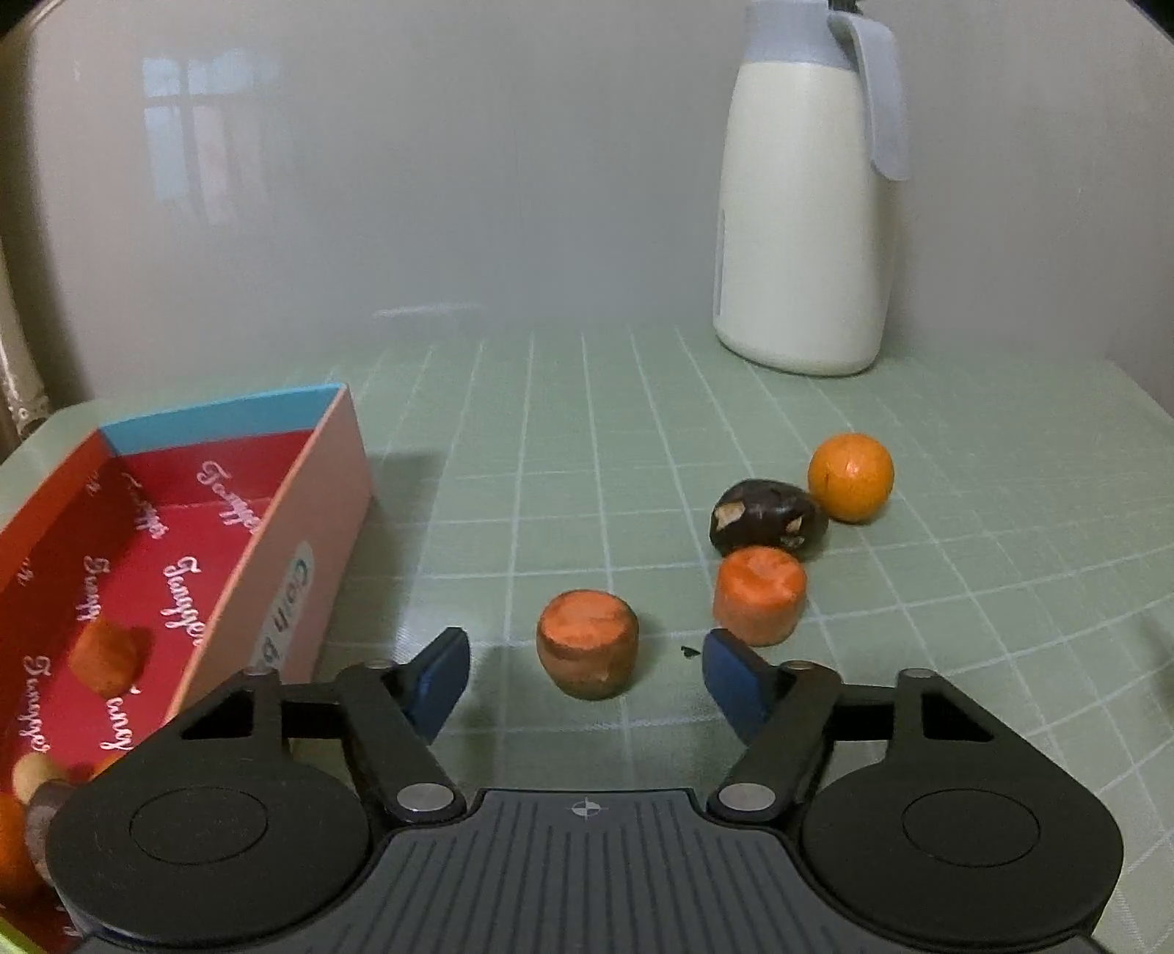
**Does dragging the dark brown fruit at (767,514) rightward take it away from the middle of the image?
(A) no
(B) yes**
(B) yes

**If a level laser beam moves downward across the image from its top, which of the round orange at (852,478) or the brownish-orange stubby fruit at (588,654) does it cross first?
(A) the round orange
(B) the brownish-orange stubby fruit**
(A) the round orange

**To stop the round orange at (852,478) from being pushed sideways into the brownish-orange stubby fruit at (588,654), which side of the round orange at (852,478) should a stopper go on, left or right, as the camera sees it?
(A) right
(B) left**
(B) left

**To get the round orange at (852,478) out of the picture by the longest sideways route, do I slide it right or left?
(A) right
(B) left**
(B) left

